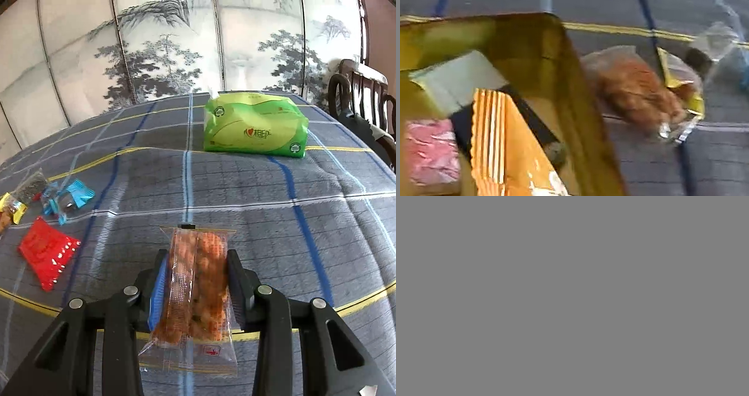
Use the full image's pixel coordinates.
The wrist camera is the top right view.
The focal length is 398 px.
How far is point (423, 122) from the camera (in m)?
0.266
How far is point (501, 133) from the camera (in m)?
0.120
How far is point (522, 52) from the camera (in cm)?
33.3
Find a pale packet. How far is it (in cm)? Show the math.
Pixel: (458, 78)
Edges: (425, 96), (489, 61)
Span in the image = √((489 − 425)² + (96 − 61)²) = 73 px
Real span ≈ 5.7 cm
Distance from the camera = focal length × real span ÷ span in the image = 398 × 5.7 ÷ 73 = 31.1 cm
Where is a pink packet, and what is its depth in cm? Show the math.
Pixel: (432, 156)
Edges: (406, 160), (458, 156)
Span in the image = √((458 − 406)² + (160 − 156)²) = 52 px
Real span ≈ 3.5 cm
Distance from the camera = focal length × real span ÷ span in the image = 398 × 3.5 ÷ 52 = 26.8 cm
